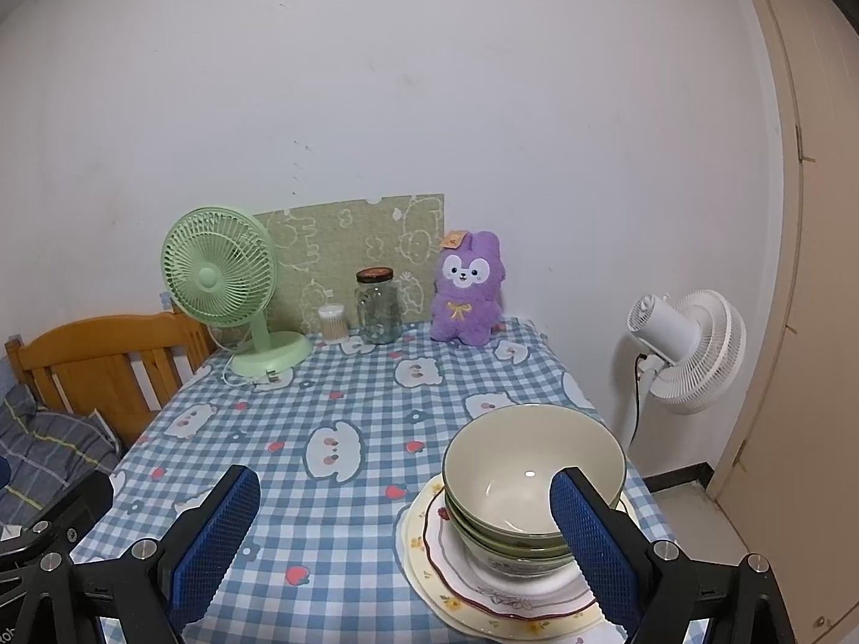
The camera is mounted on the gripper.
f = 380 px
the blue checked cloth depth from viewpoint (inches): 9.7
3D distance between the green fan at <215, 259> and the blue checked cloth at <314, 633> (inches): 20.4
the purple plush est. width (inches): 4.8
more remote of the green fan at <215, 259> and the purple plush: purple plush
